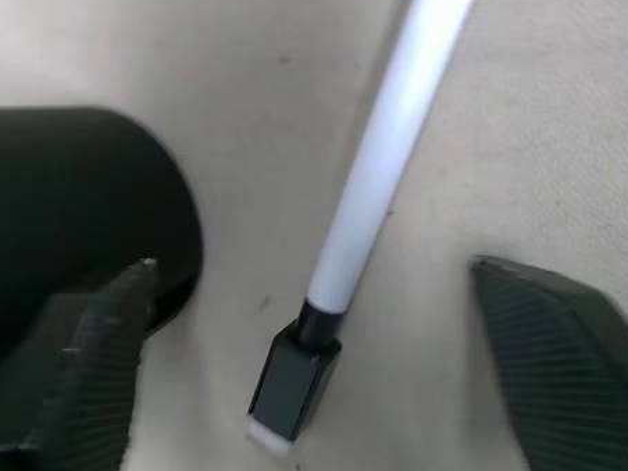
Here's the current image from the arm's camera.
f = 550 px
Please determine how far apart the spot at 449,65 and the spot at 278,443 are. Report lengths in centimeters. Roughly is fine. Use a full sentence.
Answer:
The segment joining the spot at 449,65 and the spot at 278,443 has a length of 9cm.
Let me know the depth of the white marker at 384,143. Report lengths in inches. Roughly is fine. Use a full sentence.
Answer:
Along the camera's viewing axis, the white marker at 384,143 is 4in out.
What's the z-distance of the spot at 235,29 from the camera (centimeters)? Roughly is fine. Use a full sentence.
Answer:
The distance from the camera to the spot at 235,29 is 11cm.
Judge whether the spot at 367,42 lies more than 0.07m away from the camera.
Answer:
yes
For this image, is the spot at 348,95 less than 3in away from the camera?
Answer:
no
